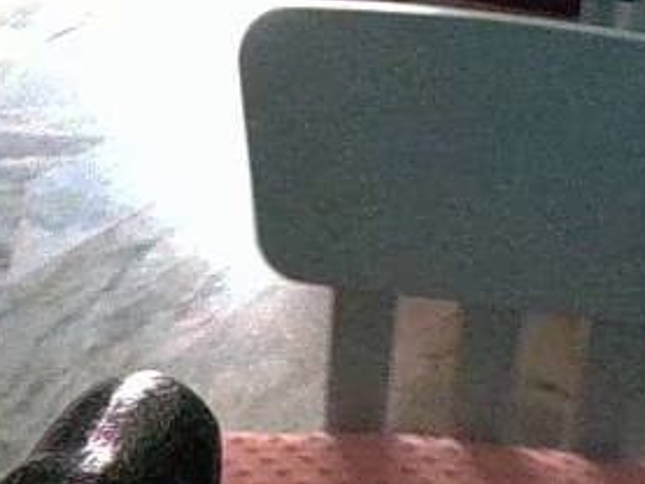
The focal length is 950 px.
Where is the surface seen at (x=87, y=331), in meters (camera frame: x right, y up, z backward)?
(-0.340, -0.136, -1.452)

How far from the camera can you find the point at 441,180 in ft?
2.132

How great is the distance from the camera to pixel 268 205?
687 millimetres

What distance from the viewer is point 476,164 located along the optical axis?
641 millimetres

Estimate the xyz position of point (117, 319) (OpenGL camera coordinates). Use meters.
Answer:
(-0.301, -0.121, -1.474)

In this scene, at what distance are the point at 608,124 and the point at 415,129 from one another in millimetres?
127

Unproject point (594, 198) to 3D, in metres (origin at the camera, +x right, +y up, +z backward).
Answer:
(0.185, 0.030, -0.632)

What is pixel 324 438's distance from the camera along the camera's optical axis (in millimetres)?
717

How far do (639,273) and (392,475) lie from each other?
0.744ft

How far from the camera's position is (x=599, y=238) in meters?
0.642

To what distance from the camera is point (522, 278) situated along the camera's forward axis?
2.178 feet

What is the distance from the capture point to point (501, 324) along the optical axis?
2.268 feet

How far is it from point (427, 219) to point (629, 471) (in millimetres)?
245

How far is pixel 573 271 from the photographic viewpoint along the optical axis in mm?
654

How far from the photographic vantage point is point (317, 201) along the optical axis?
2.217 ft
